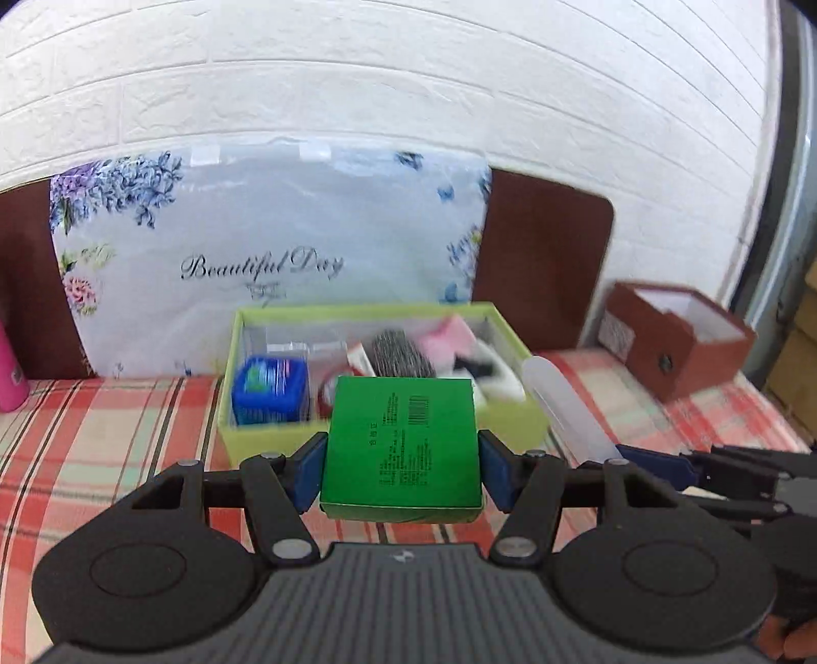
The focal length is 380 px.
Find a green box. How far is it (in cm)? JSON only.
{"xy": [404, 445], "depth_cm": 13.5}
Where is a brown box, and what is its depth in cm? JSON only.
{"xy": [679, 347], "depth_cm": 41.2}
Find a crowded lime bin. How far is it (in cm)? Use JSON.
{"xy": [266, 440], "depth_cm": 24.8}
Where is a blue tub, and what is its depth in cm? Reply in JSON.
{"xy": [271, 388], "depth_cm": 27.9}
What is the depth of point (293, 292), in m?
0.389
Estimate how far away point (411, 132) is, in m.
0.351
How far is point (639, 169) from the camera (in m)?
0.436
